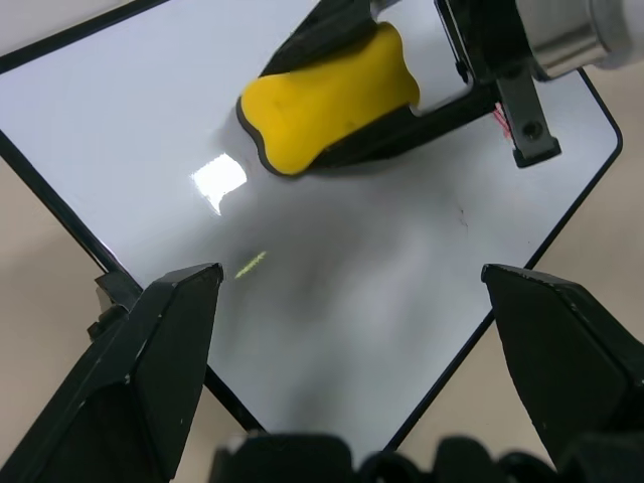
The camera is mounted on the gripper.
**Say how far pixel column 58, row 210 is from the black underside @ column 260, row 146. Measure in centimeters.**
6.9 centimeters.

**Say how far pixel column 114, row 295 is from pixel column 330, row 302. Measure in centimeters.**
7.6 centimeters.

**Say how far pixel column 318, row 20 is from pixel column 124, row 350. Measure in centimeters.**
12.2 centimeters.

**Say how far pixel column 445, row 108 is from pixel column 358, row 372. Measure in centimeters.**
10.5 centimeters.

